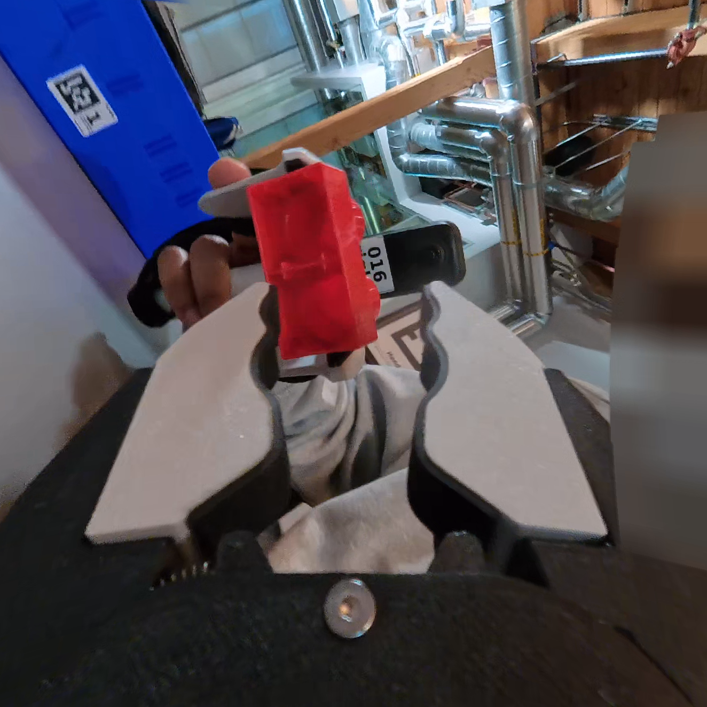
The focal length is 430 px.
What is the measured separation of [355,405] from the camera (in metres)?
0.484

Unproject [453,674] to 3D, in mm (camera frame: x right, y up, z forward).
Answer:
(10, -33, 48)

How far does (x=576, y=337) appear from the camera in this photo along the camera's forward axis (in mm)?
3244

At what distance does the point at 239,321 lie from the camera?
0.347 ft

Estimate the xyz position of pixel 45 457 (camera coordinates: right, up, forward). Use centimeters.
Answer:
(-10.5, -3.5, 15.2)

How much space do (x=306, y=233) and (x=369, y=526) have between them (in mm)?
276

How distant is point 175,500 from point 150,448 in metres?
0.012

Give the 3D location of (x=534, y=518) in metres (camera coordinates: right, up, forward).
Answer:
(0.027, -0.024, 0.066)

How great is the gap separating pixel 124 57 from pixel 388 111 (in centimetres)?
289.4

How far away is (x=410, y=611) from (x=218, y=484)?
3.4cm

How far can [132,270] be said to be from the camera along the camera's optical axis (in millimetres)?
340

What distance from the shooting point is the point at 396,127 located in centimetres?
395.9

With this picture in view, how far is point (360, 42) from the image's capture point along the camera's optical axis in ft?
15.198

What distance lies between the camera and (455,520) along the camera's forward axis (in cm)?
7.2

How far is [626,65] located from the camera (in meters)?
2.609

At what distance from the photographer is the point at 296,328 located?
5.94 inches
